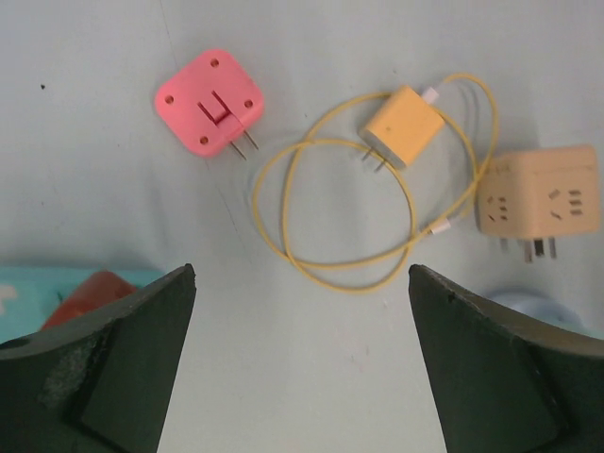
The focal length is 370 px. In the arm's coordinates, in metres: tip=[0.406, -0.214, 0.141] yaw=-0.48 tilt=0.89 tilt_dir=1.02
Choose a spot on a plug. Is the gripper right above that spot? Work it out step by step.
Plug: pixel (538, 193)
Where the gripper would land: (288, 254)
Offset right in the image ≈ 0.158 m
Offset up in the image ≈ 0.039 m
Image right, in the arm's axes = (cos(yaw), sin(yaw)) = (cos(-0.48), sin(-0.48)) = (0.887, -0.462)
Image up, in the arm's axes = (-sin(yaw), cos(yaw)) = (0.462, 0.887)
Move = offset right × image right + offset up × image up = 0.158 × (0.887, -0.462) + 0.039 × (0.462, 0.887) = (0.158, -0.038) m
Target = tip + move = (0.406, -0.214) + (0.158, -0.038) = (0.564, -0.252) m
Length of the move = √(0.158² + (-0.038)²) = 0.163 m
Lined up (within 0.02 m)? 0.163 ≥ 0.02, so no
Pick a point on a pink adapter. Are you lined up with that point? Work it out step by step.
Pink adapter: pixel (209, 104)
Where the gripper would land: (288, 254)
Offset right in the image ≈ -0.054 m
Offset up in the image ≈ 0.105 m
Image right, in the arm's axes = (cos(yaw), sin(yaw)) = (cos(-0.48), sin(-0.48)) = (0.887, -0.462)
Image up, in the arm's axes = (-sin(yaw), cos(yaw)) = (0.462, 0.887)
Move = offset right × image right + offset up × image up = -0.054 × (0.887, -0.462) + 0.105 × (0.462, 0.887) = (0.001, 0.118) m
Target = tip + move = (0.406, -0.214) + (0.001, 0.118) = (0.407, -0.096) m
Length of the move = √(0.001² + 0.118²) = 0.118 m
Lined up (within 0.02 m)? 0.118 ≥ 0.02, so no
